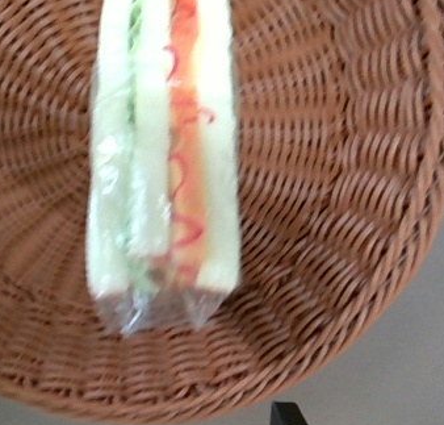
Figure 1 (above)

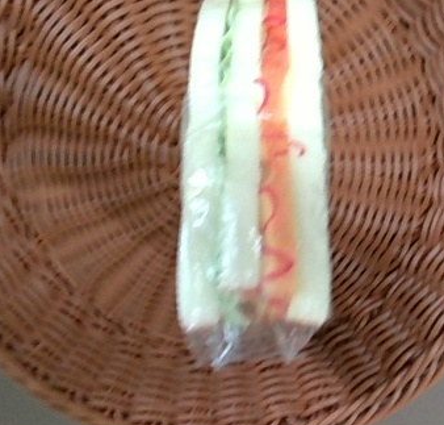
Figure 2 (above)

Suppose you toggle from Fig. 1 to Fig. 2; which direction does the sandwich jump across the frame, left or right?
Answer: right
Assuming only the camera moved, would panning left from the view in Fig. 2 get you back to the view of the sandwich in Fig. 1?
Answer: no
